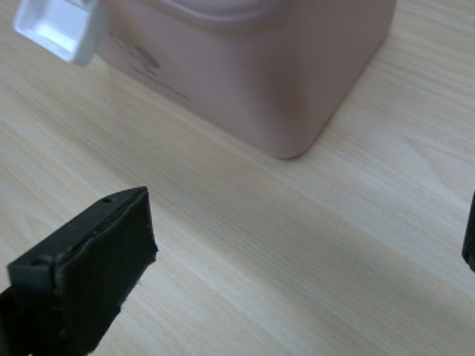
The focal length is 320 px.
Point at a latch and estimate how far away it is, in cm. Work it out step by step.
Position in the image: (60, 24)
Edges: (20, 32), (103, 32)
Size in the image = 103 - 20 = 83 px
Actual size ≈ 4.0 cm
Distance = focal length * actual size / size in the image = 320 * 4.0 / 83 = 15.4 cm
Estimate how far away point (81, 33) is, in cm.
14.4
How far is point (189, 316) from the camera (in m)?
0.194
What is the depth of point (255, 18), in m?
0.114
